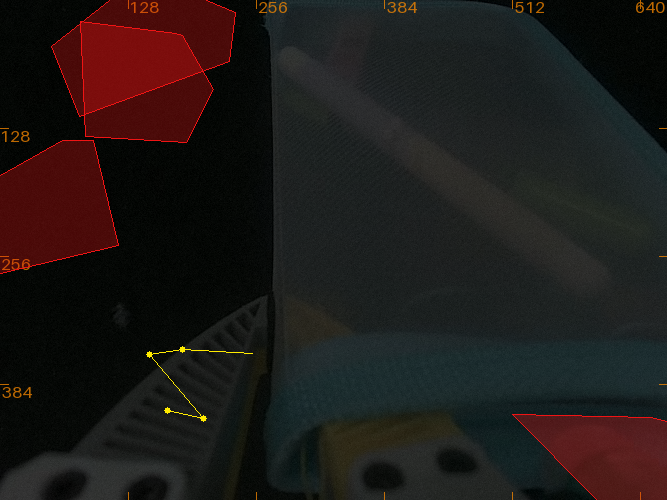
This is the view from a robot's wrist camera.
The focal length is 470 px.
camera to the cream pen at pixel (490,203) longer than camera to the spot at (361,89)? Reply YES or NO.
NO
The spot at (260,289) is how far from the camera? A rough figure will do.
about 25 centimeters
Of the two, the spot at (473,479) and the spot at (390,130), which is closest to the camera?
the spot at (473,479)
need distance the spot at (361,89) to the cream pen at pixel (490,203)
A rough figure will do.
about 8 centimeters
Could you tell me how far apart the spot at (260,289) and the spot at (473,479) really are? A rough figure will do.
about 19 centimeters
